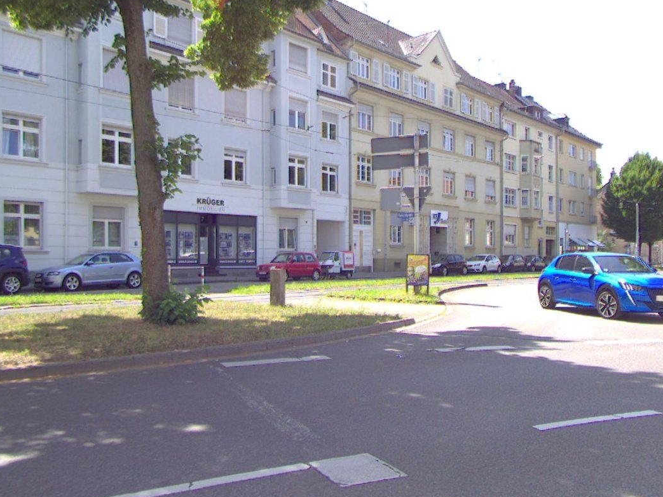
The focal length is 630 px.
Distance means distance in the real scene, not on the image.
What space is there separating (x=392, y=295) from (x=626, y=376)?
10.3 metres

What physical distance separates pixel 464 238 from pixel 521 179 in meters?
11.5

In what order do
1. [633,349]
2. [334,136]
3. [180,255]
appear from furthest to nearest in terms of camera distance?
1. [334,136]
2. [180,255]
3. [633,349]

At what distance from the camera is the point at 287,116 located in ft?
130

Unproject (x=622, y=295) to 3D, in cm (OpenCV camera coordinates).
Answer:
(626, 98, 1375)

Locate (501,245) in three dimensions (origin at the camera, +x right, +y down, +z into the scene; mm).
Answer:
(15788, -247, 58796)

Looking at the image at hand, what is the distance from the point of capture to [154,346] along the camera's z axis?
25.5 ft

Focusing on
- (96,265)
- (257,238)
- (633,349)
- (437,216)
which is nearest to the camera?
(633,349)

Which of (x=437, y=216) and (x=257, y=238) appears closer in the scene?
(x=257, y=238)

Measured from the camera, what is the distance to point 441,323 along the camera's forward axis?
11.4m

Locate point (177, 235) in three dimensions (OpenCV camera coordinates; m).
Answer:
(-7.76, -0.64, 31.29)

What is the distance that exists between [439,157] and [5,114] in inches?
1313

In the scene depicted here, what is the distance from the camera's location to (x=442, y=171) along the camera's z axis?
167 feet

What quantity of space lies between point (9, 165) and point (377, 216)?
25.0 meters

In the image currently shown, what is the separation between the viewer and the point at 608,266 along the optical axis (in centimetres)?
1425

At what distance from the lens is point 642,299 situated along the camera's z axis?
13.6m

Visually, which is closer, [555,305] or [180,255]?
[555,305]

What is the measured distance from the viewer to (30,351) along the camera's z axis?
277 inches

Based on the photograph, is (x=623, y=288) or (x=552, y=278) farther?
(x=552, y=278)

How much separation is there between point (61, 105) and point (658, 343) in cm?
2444

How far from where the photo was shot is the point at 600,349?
886cm

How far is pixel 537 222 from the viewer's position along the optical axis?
6511 centimetres

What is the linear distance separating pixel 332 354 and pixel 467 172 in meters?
47.9
